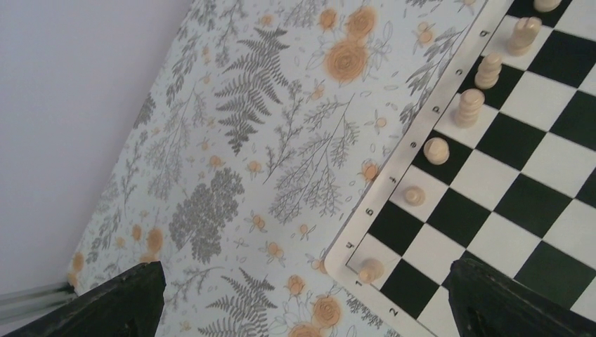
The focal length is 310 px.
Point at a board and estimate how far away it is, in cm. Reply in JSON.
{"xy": [505, 214], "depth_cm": 23.9}
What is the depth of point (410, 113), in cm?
28.2
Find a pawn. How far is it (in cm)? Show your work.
Pixel: (435, 150)
Edge pixels: (423, 151), (448, 151)
Size in the image = 448 - 423 = 25 px
Physical size ≈ 1.8 cm
Distance from the camera = focal length * physical size / size in the image = 310 * 1.8 / 25 = 22.3 cm
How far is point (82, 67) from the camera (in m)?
0.367
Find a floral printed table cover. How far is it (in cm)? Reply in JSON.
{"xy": [296, 80], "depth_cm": 33.9}
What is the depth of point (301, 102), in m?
0.333
